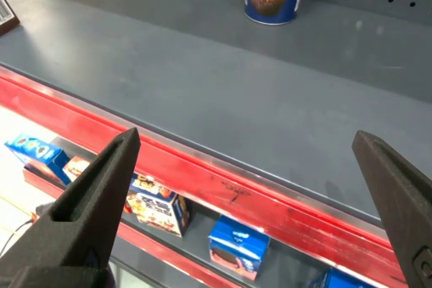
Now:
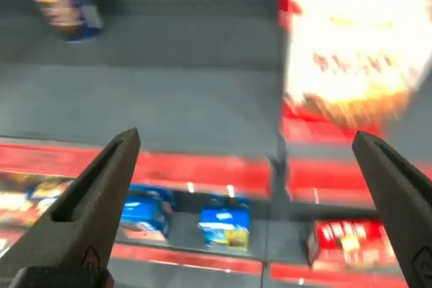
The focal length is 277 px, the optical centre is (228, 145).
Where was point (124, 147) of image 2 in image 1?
on the gripper
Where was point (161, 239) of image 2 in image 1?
[252, 276]
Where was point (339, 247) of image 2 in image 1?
out of view
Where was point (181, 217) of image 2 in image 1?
[274, 254]
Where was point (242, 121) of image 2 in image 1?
out of view
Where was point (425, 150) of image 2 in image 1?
out of view
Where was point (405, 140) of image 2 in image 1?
out of view
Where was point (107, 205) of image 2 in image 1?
on the gripper
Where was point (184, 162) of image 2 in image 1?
hidden
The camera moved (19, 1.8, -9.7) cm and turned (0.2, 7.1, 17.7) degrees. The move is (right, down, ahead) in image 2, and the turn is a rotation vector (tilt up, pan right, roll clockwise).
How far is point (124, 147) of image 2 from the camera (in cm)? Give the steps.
Same point in image 1: it moves with the camera, so can't triangulate
Depth: about 10.4 cm
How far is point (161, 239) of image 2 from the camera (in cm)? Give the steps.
Same point in image 1: (252, 276)
Lens distortion: small
Without the rotation = (252, 276) rotated by (-0.2, -7.1, -17.7) degrees = (257, 267)
Disparity in x = 257 - 161 = 96 px
Pixels from centre = 257 - 228 = 29 px
Depth = (focal length * move right - pixels from centre * move ahead) / disparity = (277 * 19 - 29 * (-9.7)) / 96 = (5263 - (-281.3)) / 96 = 5544.3 / 96 = 57.8 cm
